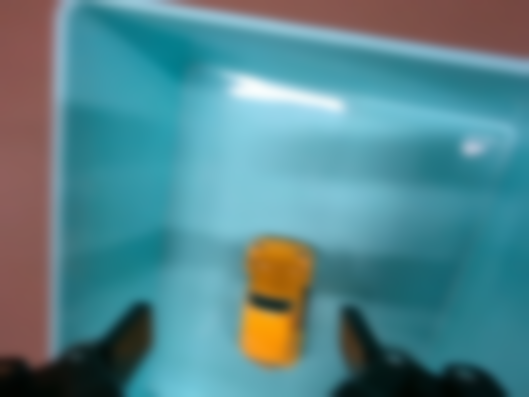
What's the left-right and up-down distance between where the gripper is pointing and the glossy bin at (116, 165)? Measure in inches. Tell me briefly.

Go 3.2 inches left and 3.2 inches up.

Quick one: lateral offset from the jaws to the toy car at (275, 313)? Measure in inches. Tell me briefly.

Just about 0.6 inches right.

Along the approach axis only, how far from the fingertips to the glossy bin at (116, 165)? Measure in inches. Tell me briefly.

Estimated 1.4 inches.

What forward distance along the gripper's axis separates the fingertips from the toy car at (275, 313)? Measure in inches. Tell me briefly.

It's 1.9 inches.

